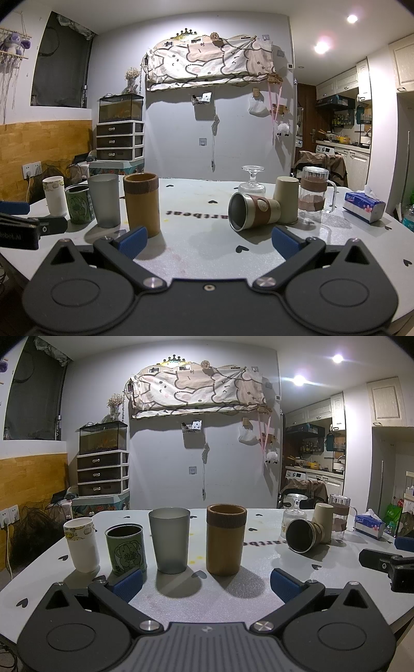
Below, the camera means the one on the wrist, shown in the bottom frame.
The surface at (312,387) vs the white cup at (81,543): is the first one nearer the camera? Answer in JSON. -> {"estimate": false}
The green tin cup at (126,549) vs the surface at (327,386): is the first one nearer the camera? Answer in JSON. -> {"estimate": true}
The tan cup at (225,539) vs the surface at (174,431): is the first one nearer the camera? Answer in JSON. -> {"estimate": true}
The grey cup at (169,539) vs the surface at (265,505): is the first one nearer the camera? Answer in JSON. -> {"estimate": true}
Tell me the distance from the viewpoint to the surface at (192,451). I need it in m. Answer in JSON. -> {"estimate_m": 1.298}
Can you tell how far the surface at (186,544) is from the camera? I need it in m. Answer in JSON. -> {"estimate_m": 0.358}
